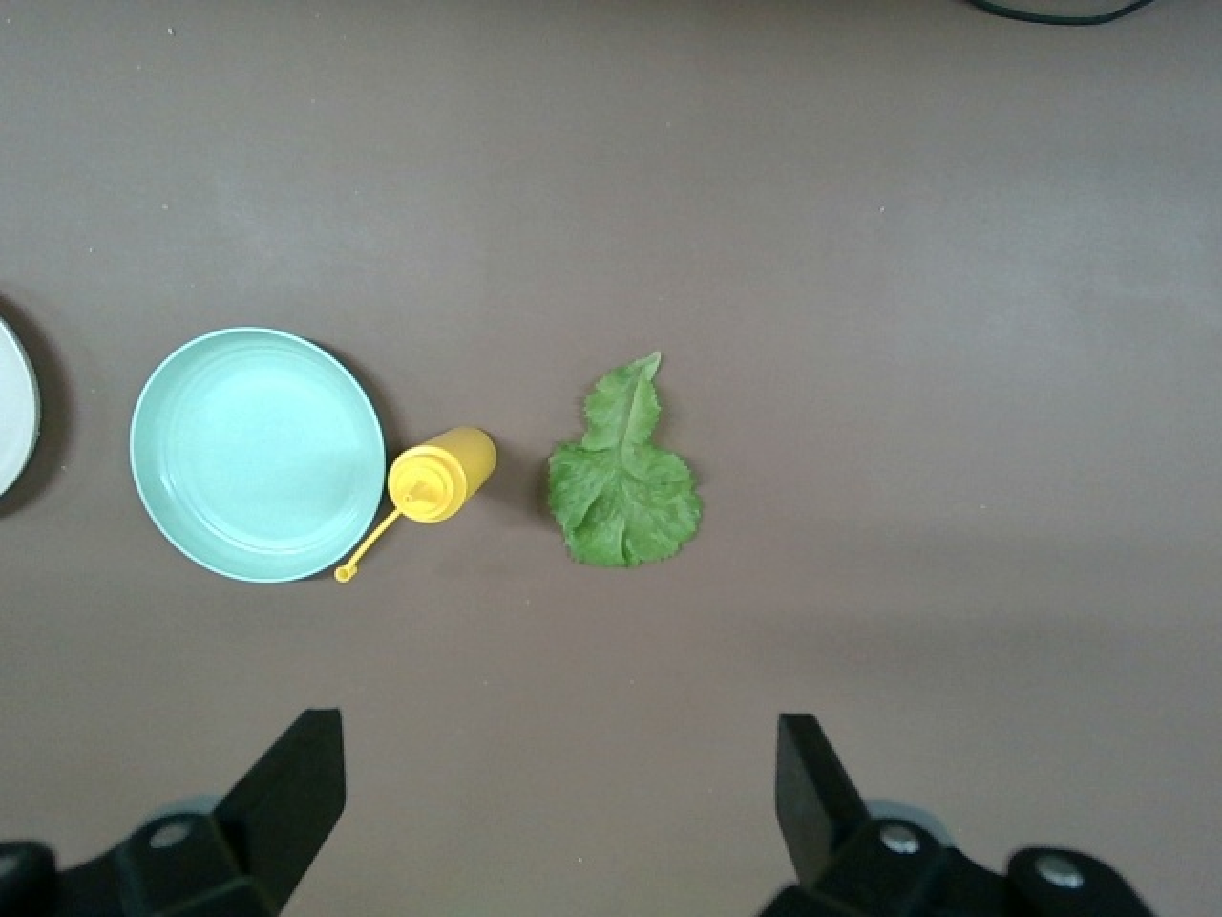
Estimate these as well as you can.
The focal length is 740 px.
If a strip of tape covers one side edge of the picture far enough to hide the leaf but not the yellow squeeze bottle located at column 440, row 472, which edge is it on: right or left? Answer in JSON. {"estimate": "right"}
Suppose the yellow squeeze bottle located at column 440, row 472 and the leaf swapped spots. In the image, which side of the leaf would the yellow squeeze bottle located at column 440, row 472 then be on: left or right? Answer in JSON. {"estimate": "right"}
